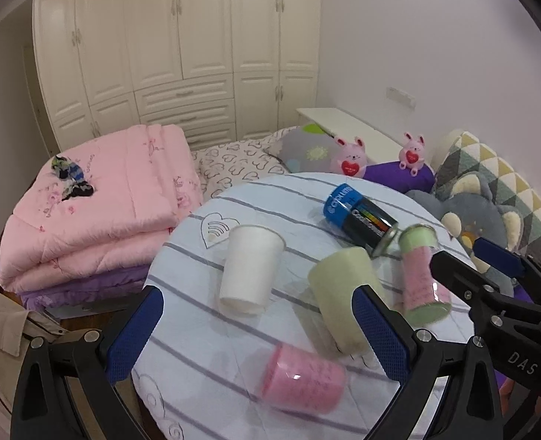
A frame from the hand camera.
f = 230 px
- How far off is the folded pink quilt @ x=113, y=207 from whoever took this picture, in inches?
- The camera is 24.4 inches from the folded pink quilt @ x=113, y=207.
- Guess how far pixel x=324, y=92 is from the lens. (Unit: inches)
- Somewhere near 70.3 inches.
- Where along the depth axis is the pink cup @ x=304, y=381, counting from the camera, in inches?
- About 6.0 inches from the camera.
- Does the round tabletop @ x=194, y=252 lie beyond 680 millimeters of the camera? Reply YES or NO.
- NO
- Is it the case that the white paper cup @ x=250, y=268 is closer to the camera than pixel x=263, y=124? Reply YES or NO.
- YES
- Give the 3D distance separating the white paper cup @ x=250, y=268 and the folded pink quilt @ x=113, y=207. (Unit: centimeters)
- Close to 63.0 centimeters.
